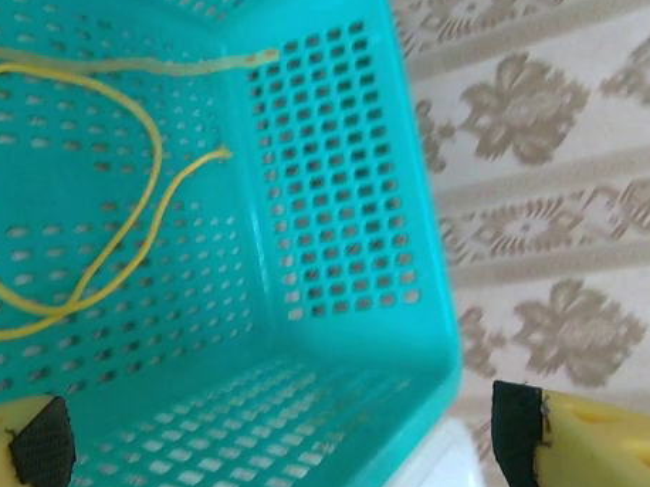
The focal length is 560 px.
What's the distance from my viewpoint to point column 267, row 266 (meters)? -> 0.334 m
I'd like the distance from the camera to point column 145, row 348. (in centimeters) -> 24.5 cm
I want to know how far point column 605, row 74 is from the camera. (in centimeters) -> 32.1 cm
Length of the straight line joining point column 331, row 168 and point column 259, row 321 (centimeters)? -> 9.9 cm
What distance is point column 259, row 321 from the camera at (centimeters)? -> 32.3 cm
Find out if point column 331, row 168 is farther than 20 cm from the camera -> yes
